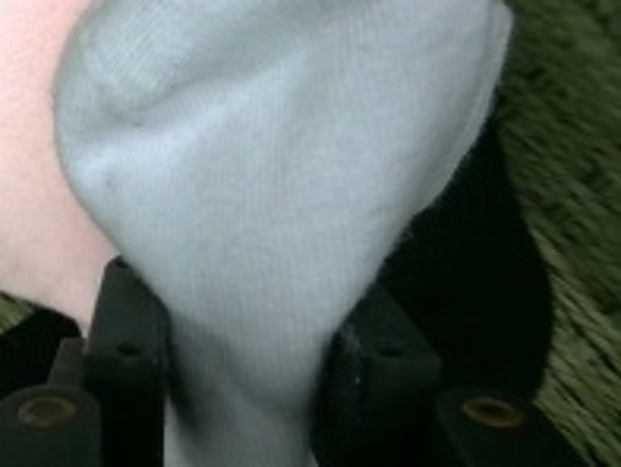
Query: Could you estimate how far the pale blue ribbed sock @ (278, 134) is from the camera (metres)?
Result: 0.083 metres
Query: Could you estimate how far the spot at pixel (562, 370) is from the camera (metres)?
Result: 0.176 metres
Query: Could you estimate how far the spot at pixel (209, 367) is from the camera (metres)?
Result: 0.093 metres
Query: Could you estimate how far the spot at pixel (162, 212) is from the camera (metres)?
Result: 0.086 metres
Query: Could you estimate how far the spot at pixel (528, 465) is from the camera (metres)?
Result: 0.067 metres
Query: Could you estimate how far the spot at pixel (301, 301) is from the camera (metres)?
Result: 0.088 metres
